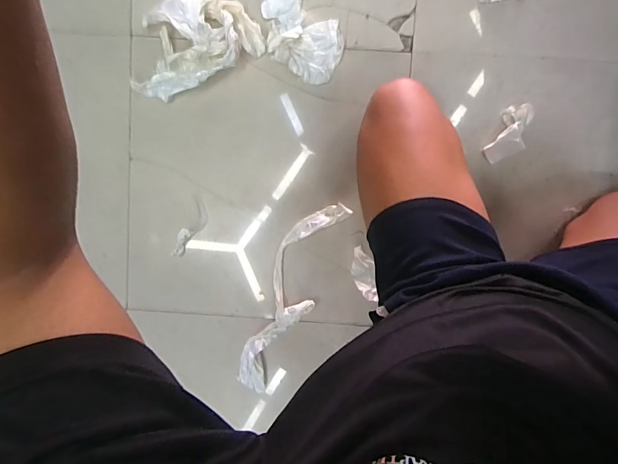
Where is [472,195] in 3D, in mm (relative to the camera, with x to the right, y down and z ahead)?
(251, -56, 554)

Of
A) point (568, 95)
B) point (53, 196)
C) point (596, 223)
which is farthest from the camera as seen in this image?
point (568, 95)

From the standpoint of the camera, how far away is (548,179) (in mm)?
778

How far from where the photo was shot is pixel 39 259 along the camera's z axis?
0.595 feet

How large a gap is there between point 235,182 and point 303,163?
6.26 inches

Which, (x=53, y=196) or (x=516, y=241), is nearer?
(x=53, y=196)

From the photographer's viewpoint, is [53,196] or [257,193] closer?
[53,196]

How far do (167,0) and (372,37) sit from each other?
42.3 centimetres

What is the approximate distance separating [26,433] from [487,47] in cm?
91.2

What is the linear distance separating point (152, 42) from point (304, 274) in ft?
1.956

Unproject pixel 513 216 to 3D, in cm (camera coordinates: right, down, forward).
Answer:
(45.5, -3.4, 79.9)

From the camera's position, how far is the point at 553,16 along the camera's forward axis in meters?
0.733

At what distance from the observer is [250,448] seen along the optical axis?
0.222 metres

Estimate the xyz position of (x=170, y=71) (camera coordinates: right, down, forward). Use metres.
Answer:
(-0.285, -0.331, 0.782)

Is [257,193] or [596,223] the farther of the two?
[257,193]

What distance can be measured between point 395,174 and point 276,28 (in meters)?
0.471

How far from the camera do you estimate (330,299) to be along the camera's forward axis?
832 millimetres

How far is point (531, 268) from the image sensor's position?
1.649 feet

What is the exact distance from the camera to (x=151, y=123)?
32.93 inches

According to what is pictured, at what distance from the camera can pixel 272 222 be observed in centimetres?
83.7

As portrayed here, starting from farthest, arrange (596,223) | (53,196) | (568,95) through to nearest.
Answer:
(568,95), (596,223), (53,196)

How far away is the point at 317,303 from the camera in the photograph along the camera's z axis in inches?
32.57

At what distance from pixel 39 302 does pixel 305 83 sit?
2.373 ft
